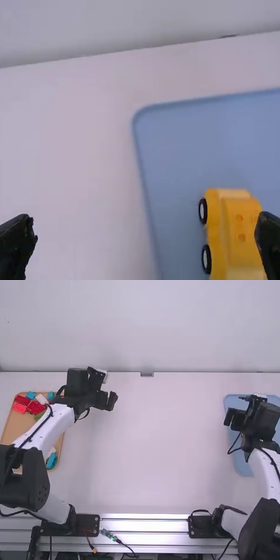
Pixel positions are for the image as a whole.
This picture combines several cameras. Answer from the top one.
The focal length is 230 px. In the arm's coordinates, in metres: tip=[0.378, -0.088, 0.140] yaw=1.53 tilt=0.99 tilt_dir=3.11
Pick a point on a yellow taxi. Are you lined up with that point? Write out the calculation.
Yellow taxi: at (238, 224)
Going straight down, the gripper lands at: (148, 258)
Gap right in the image ≈ 0.081 m
Gap up in the image ≈ 0.022 m
Image right, in the arm's axes = (cos(yaw), sin(yaw)) = (cos(1.53), sin(1.53)) = (0.041, 0.999)
Image up, in the arm's axes = (-sin(yaw), cos(yaw)) = (-0.999, 0.041)
Move = gap right * image right + gap up * image up = 0.081 * (0.041, 0.999) + 0.022 * (-0.999, 0.041) = (-0.019, 0.082) m
Goal = tip + move = (0.378, -0.088) + (-0.019, 0.082) = (0.359, -0.006) m
Length of the move = sqrt((-0.019)^2 + 0.082^2) = 0.084 m
Lined up (within 0.02 m)? 0.084 >= 0.02, so no
